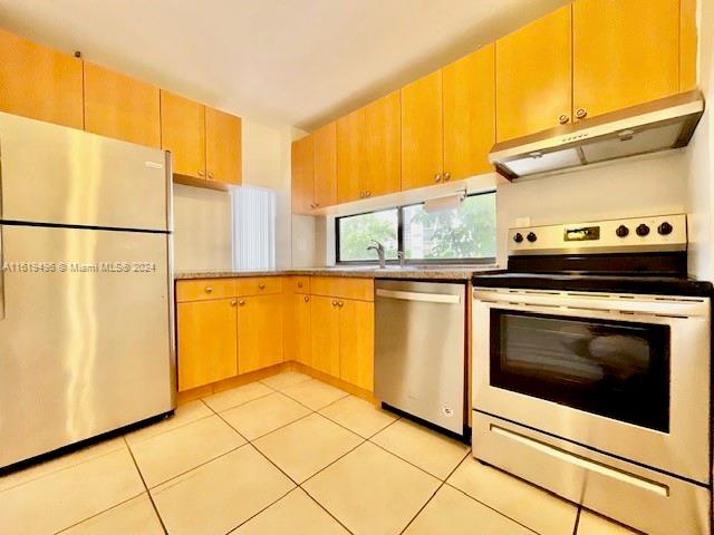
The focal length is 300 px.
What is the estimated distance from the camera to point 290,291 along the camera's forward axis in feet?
8.52

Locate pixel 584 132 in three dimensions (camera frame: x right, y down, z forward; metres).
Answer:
(0.95, -0.57, 1.27)

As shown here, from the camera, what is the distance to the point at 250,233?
9.82 feet

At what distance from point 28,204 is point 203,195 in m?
1.39

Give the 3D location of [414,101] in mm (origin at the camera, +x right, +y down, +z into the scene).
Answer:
(384, -1108, 2037)

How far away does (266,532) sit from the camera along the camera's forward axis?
3.43 feet

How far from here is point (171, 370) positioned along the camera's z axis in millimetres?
1827

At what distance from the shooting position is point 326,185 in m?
2.70

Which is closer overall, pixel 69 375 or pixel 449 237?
pixel 69 375

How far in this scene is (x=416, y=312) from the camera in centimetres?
169

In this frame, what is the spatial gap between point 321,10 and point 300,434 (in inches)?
90.4

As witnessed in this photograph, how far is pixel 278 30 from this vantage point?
1.79 m

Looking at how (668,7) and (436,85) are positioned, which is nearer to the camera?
(668,7)

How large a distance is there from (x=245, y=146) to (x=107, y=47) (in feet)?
3.80

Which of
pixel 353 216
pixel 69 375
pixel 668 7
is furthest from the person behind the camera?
pixel 353 216

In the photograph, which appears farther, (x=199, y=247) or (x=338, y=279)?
(x=199, y=247)

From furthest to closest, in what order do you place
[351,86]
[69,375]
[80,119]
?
[351,86]
[80,119]
[69,375]

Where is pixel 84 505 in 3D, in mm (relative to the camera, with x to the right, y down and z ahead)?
(-1043, 911, 1165)

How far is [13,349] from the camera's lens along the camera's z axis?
1347mm

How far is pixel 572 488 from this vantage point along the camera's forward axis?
1141 mm

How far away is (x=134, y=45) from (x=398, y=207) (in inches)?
84.1

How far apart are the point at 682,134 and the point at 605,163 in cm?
30

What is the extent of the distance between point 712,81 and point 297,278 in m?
2.37
